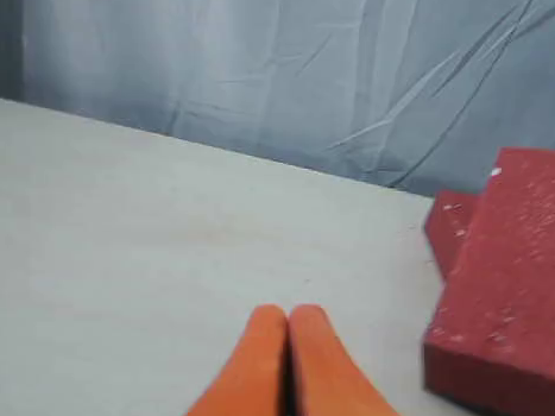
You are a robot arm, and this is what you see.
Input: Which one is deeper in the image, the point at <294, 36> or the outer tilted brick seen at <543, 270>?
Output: point at <294, 36>
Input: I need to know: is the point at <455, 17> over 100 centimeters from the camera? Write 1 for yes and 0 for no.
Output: 0
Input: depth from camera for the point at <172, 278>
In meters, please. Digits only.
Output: 0.463
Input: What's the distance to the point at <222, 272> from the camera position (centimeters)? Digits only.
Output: 48.4
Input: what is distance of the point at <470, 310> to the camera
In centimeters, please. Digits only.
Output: 40.0
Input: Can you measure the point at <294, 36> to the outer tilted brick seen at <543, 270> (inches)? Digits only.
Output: 15.6
